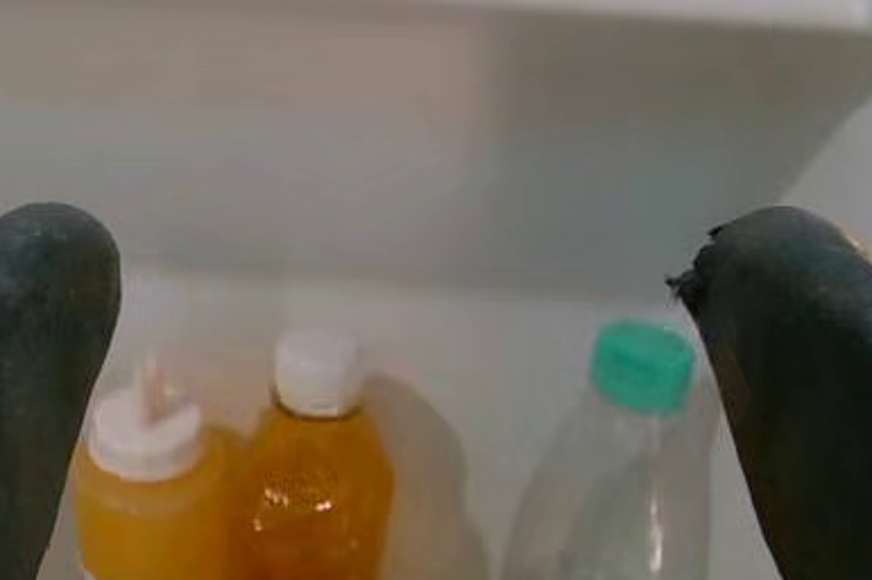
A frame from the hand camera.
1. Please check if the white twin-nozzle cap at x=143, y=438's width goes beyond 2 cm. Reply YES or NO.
YES
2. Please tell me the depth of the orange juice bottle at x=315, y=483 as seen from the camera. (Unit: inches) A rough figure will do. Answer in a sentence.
The orange juice bottle at x=315, y=483 is at a depth of 12 in.
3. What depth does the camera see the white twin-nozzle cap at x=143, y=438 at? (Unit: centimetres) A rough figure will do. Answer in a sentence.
The depth of the white twin-nozzle cap at x=143, y=438 is 29 cm.
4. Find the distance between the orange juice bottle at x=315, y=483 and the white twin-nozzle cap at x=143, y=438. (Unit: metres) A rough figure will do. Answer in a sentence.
The orange juice bottle at x=315, y=483 and the white twin-nozzle cap at x=143, y=438 are 0.06 m apart.
